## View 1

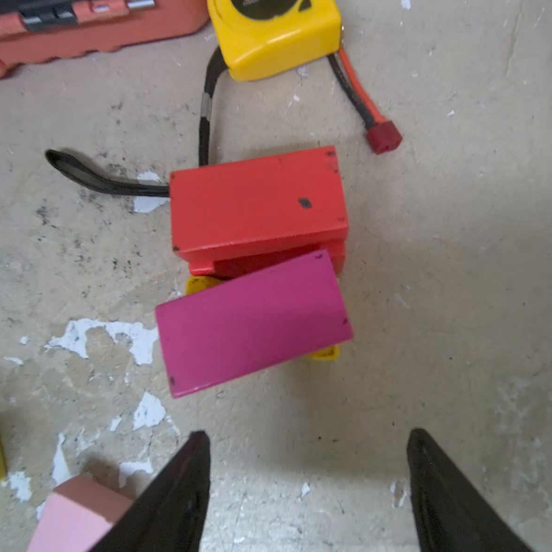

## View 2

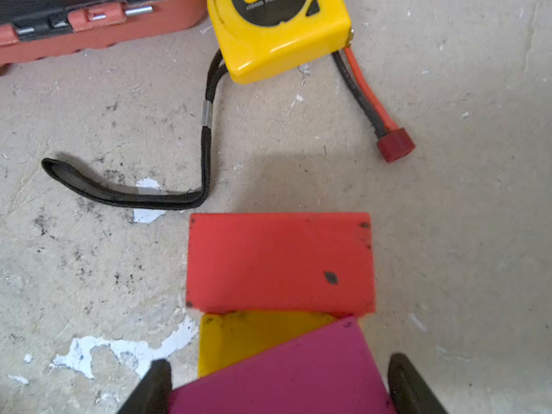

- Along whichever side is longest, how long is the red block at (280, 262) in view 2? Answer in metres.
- 0.059 m.
